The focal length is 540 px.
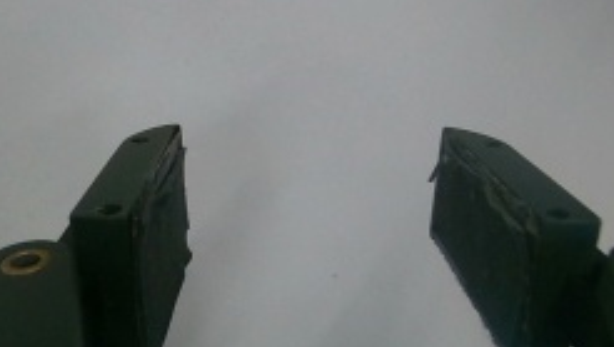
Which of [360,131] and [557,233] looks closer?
[557,233]

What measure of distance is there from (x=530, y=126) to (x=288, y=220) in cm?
10.3

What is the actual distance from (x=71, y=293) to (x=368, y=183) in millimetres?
118

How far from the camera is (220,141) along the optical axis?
162 millimetres

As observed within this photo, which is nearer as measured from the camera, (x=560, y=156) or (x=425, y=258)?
(x=425, y=258)

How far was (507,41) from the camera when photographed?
21.5 centimetres

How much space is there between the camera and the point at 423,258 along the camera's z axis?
17.1 cm

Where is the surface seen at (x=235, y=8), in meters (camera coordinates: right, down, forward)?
(-0.024, -0.055, 0.179)

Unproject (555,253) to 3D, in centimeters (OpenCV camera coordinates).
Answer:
(3.5, 1.1, 7.9)

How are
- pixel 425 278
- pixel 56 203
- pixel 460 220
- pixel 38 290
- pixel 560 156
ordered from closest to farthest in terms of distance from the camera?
pixel 38 290 < pixel 460 220 < pixel 56 203 < pixel 425 278 < pixel 560 156

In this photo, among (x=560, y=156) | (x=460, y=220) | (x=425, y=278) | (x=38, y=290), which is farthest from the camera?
(x=560, y=156)

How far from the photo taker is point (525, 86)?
8.29 inches

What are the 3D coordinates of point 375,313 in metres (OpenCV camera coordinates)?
(0.020, 0.041, 0.160)

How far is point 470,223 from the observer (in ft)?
0.327

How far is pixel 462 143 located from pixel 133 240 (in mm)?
65

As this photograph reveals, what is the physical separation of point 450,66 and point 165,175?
0.137 meters

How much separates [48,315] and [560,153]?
19.0cm

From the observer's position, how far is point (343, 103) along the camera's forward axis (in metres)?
0.181

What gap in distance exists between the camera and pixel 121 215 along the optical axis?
0.246 feet

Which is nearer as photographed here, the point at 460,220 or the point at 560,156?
the point at 460,220

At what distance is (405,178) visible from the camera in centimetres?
17.9

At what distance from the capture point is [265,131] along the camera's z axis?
16.8cm

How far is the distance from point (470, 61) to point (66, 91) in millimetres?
142
